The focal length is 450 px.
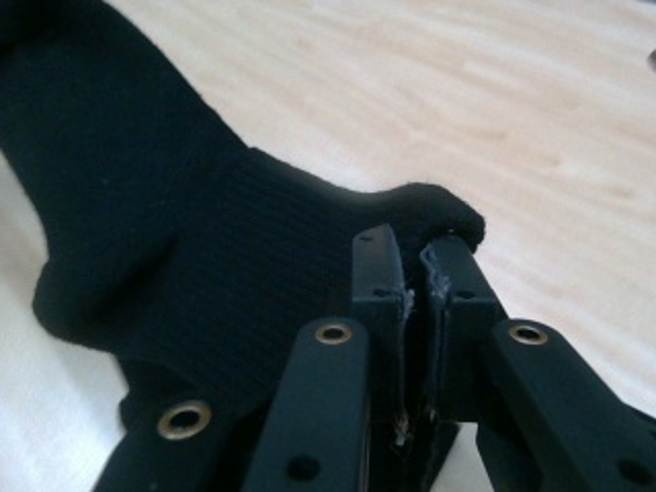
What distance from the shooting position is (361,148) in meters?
0.32

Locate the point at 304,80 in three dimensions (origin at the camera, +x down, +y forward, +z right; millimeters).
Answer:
(-137, 373, -19)

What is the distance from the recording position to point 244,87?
37.6 cm

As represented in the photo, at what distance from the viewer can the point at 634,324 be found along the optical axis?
21.8 centimetres

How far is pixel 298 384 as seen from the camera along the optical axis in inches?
2.49

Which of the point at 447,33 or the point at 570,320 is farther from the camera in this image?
the point at 447,33

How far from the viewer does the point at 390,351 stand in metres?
0.08

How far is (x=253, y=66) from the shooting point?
0.39 meters

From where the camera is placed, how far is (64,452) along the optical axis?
221 millimetres

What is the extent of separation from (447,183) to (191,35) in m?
0.30

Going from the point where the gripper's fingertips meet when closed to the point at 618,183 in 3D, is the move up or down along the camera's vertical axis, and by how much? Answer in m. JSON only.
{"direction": "up", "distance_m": 0.049}

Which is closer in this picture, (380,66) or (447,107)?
(447,107)

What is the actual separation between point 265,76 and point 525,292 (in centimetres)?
27.5

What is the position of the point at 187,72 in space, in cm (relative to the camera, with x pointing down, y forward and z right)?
(-15.2, 39.8, -12.2)

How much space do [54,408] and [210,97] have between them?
25.1cm

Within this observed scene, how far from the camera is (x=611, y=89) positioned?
32.7 cm

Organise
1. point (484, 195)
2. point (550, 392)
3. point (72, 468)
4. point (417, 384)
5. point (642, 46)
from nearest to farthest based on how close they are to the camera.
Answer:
point (550, 392), point (417, 384), point (72, 468), point (484, 195), point (642, 46)

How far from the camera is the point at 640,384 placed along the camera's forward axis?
7.94 inches

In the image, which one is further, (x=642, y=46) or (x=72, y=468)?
(x=642, y=46)

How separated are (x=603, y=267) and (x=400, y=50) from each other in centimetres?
25.2

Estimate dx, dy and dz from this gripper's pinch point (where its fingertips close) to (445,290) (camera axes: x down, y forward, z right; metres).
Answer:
(0.000, -0.031, 0.005)

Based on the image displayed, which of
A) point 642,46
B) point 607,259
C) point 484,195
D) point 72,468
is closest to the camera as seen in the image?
point 72,468

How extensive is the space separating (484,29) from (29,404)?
43.2cm

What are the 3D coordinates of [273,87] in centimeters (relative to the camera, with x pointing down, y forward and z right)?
(-13.1, 37.2, -4.4)

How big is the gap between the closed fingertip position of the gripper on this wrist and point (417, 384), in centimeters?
3.0

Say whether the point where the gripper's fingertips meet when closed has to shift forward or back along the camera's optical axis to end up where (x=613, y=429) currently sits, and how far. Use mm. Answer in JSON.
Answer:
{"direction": "back", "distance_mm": 61}

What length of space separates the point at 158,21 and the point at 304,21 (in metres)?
0.15
